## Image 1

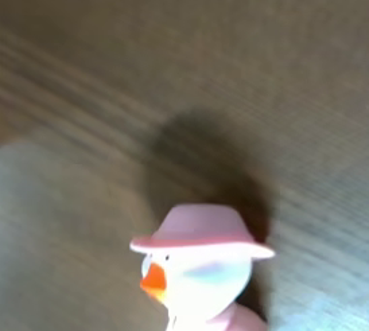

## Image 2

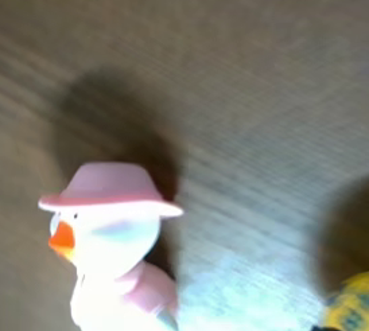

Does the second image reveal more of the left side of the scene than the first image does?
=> No
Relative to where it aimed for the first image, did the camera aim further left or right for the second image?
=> Right
